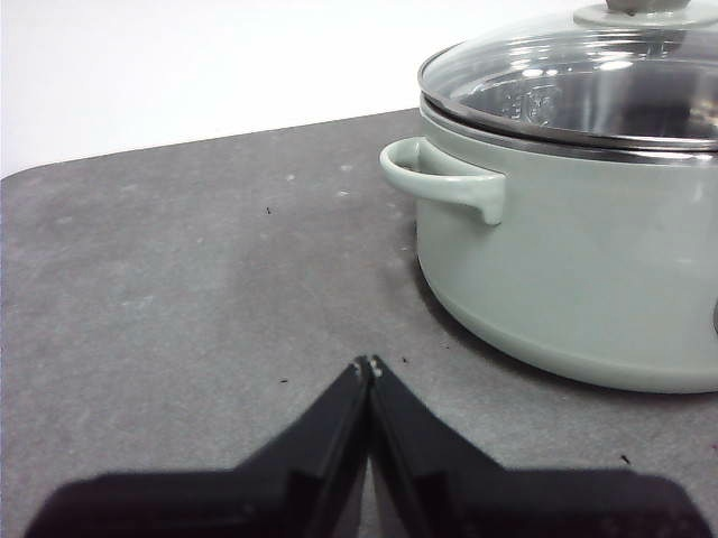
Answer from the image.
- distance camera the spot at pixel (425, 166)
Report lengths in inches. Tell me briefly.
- Depth: 10.7 inches.
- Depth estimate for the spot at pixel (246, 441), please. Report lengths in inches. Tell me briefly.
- 10.5 inches or so.
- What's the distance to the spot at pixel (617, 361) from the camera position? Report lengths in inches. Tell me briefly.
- Its depth is about 9.2 inches.
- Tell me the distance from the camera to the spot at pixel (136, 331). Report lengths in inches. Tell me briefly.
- 14.0 inches, roughly.
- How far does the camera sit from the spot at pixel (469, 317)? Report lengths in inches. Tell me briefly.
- Approximately 11.1 inches.
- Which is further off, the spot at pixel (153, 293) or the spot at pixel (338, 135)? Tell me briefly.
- The spot at pixel (338, 135) is the more distant one.
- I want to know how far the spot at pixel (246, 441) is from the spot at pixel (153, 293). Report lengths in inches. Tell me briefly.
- That's roughly 7.2 inches.
